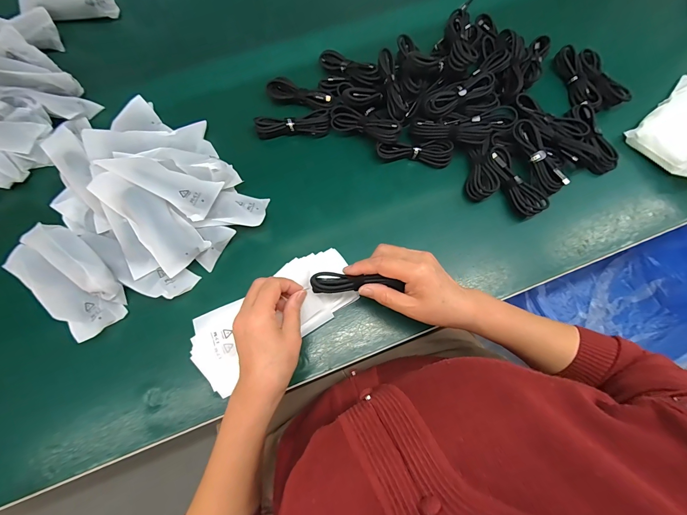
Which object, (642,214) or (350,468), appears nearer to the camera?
(350,468)

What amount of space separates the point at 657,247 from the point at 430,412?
4.594ft

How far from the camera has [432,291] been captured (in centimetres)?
31.7

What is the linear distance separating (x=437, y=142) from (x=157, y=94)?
436 mm

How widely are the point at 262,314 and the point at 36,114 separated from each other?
0.48m

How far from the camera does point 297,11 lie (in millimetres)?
576

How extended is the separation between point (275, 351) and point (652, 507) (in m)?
0.26

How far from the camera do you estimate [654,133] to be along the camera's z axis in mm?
452

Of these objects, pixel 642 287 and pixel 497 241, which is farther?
pixel 642 287

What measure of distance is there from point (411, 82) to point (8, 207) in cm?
62.0

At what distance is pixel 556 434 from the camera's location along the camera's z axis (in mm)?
190

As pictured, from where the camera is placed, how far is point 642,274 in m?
1.19

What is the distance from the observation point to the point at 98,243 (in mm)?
408

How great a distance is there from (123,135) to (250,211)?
192 mm

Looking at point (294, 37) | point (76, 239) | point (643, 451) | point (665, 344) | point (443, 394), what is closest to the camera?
point (643, 451)

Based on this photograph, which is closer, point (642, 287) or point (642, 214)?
point (642, 214)

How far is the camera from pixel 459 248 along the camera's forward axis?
43.0 centimetres

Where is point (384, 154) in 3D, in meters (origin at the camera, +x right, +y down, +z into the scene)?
(0.060, -0.150, 0.453)

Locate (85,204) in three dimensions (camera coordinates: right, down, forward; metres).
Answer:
(-0.337, -0.070, 0.409)

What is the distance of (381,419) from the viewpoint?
0.782ft

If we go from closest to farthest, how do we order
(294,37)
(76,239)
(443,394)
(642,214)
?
(443,394) → (76,239) → (642,214) → (294,37)

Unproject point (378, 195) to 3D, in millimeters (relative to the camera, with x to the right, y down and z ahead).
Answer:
(51, -90, 458)

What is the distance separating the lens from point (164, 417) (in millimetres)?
363
